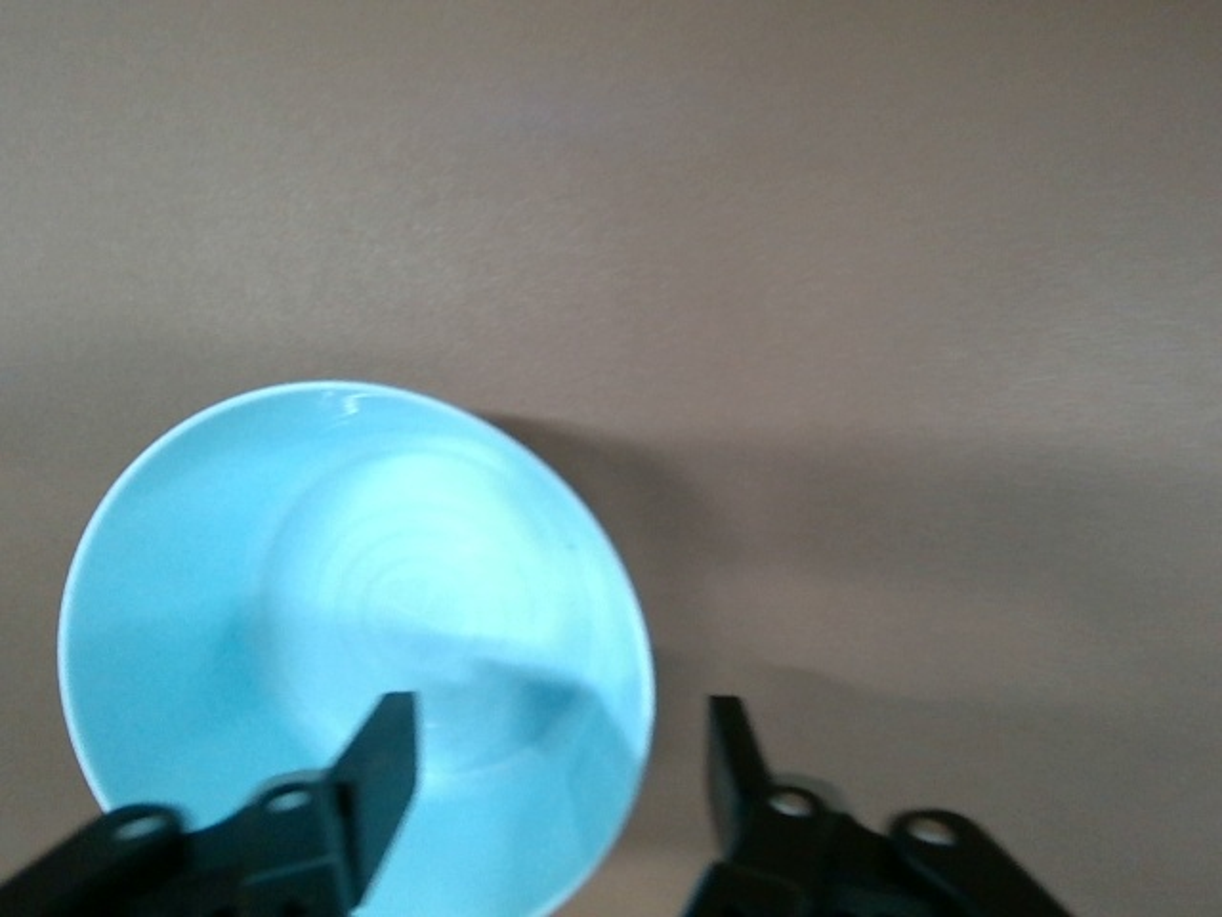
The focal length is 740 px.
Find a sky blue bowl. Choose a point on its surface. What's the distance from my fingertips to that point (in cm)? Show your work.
Where the fingertips would meet: pixel (567, 730), depth ≈ 16.4 cm
Sky blue bowl: pixel (346, 595), depth ≈ 18.2 cm
Forward = object depth − fingertip depth = 18.2 − 16.4 = 1.8 cm
Right of the fingertips ≈ -5.6 cm
Down from the fingertips ≈ -2.7 cm
Total distance = √(forward² + right² + down²) = √(1.8² + (-5.6)² + (-2.7)²) = 6.5 cm
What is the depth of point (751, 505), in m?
0.178
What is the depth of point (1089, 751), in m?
0.177
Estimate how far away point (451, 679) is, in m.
0.182
